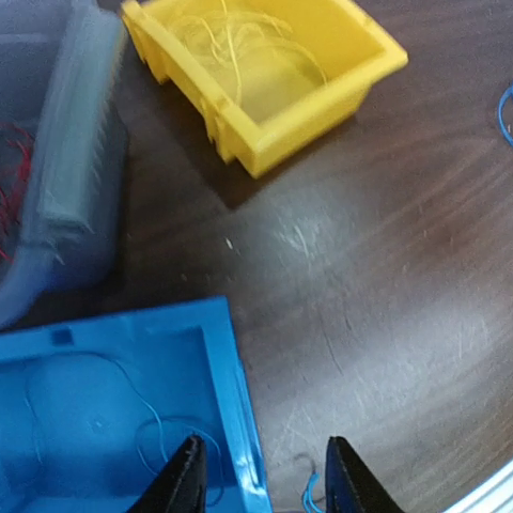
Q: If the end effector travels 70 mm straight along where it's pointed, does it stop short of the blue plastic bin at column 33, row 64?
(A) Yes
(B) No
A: A
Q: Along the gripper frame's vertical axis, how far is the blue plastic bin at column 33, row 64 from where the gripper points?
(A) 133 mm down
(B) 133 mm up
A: B
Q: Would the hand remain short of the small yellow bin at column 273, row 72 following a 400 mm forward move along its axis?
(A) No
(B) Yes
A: A
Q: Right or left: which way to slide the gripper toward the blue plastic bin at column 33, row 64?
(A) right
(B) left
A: B
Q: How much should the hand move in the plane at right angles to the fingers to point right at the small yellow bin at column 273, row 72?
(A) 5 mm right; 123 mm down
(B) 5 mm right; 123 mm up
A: B
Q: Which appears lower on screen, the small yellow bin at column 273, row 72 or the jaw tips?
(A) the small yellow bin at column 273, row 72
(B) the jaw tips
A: B
